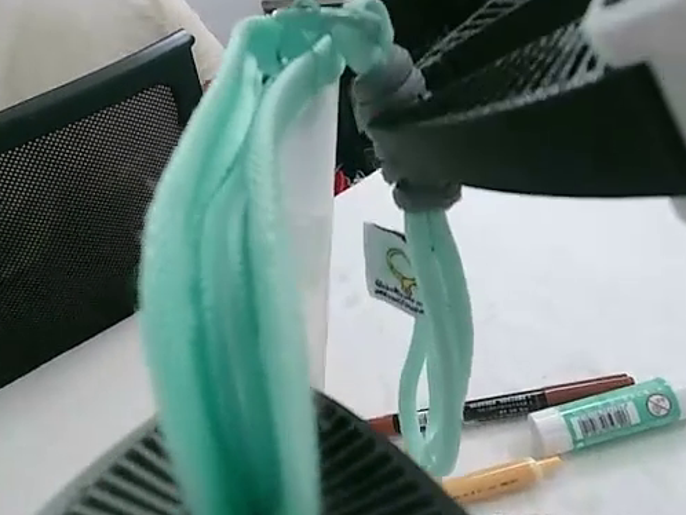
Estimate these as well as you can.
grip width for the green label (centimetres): 1.9
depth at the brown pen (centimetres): 30.2
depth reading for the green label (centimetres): 26.9
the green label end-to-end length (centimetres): 4.7
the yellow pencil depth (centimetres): 26.8
